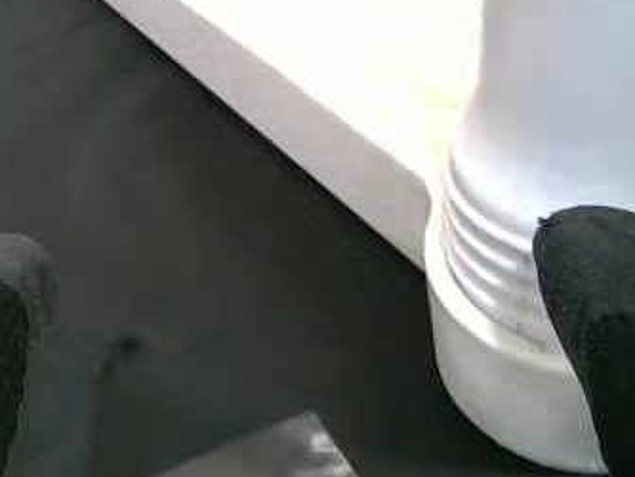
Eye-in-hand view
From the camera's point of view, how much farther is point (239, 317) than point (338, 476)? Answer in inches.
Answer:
about 1.3 inches
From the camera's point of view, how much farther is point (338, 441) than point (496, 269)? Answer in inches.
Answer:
about 2.3 inches
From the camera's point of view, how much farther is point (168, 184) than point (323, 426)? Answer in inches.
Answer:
about 2.5 inches
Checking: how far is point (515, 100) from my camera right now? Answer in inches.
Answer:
about 4.2 inches
